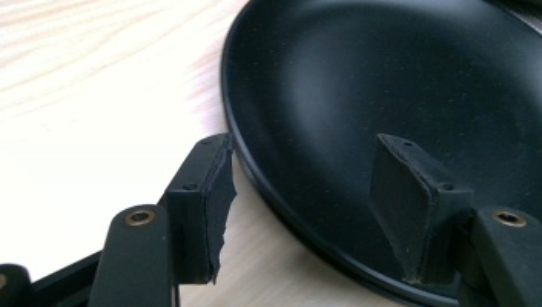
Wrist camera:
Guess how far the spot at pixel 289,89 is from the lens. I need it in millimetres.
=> 183 mm
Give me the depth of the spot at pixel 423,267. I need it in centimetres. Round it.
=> 8 cm
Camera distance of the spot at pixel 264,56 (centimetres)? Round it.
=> 18 cm
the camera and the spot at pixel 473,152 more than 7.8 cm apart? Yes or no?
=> yes
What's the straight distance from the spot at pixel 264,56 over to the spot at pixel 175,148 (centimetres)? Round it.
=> 7 cm
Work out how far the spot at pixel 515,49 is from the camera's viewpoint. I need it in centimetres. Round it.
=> 21 cm
